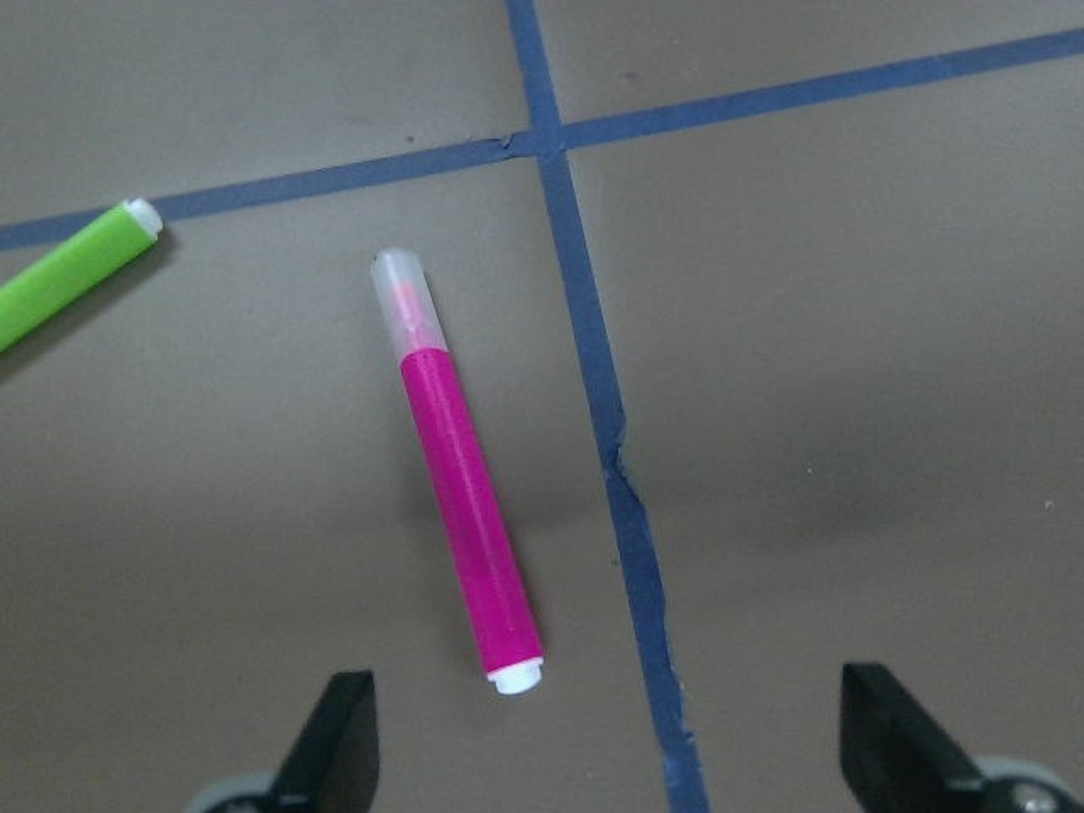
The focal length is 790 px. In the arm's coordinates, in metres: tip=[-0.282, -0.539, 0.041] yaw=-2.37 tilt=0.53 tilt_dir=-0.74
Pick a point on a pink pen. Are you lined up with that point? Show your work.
Pink pen: at (461, 492)
Where the gripper would land: (600, 703)
Gap right in the picture ≈ -0.034 m
Gap up in the picture ≈ 0.053 m
Picture right, in the arm's axes = (cos(yaw), sin(yaw)) = (cos(-2.37), sin(-2.37)) = (-0.717, -0.697)
Picture up, in the arm's axes = (-sin(yaw), cos(yaw)) = (0.697, -0.717)
Move = gap right × picture right + gap up × picture up = -0.034 × (-0.717, -0.697) + 0.053 × (0.697, -0.717) = (0.061, -0.014) m
Goal = tip + move = (-0.282, -0.539) + (0.061, -0.014) = (-0.221, -0.553) m
Distance to move = √(0.061² + (-0.014)²) = 0.063 m
Lined up (within 0.02 m)? 0.063 ≥ 0.02, so no
